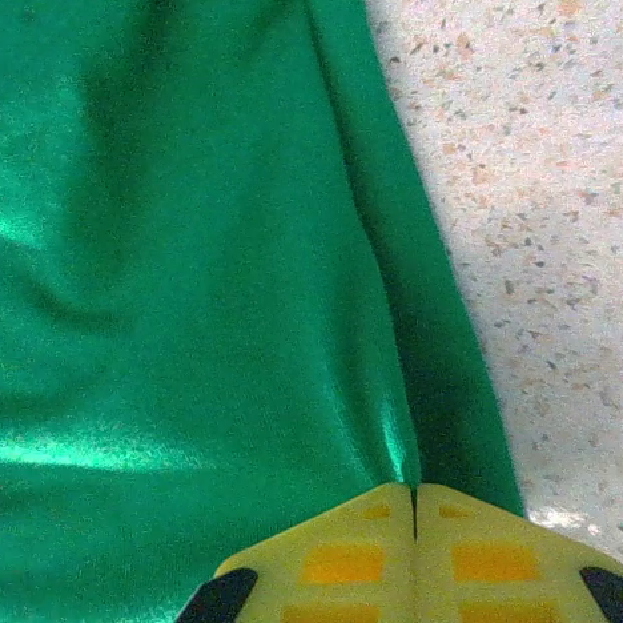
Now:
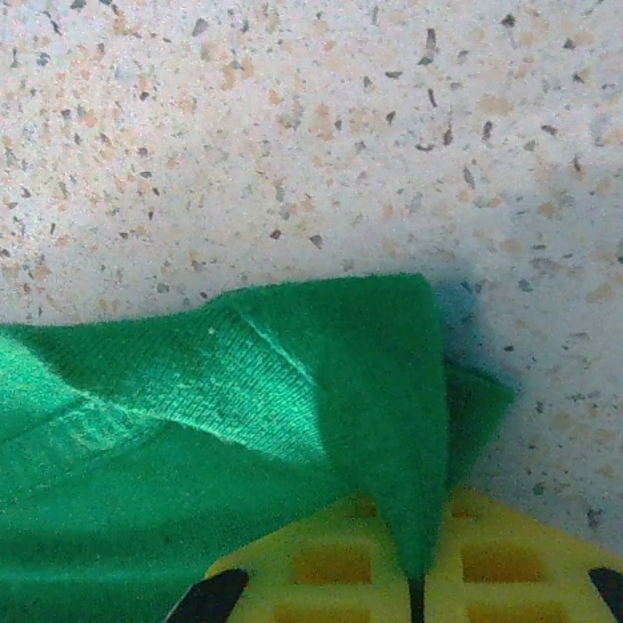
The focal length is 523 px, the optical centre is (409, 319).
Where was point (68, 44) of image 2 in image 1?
out of view
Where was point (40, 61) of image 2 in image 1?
out of view
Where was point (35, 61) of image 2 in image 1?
out of view
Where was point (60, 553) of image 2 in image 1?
out of view
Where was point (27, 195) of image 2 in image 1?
out of view
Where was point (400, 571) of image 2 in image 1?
on the gripper
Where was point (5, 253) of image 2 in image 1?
out of view
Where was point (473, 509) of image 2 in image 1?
on the gripper
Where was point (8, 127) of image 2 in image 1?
out of view
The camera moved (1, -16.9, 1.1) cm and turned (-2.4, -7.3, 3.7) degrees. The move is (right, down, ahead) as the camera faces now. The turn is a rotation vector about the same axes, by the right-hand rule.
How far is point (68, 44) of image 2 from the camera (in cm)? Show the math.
Same point in image 1: out of view, so can't triangulate
Depth by eye ~ 10.4 cm
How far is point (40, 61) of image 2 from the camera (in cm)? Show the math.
Same point in image 1: out of view, so can't triangulate
Depth by eye ~ 10.7 cm
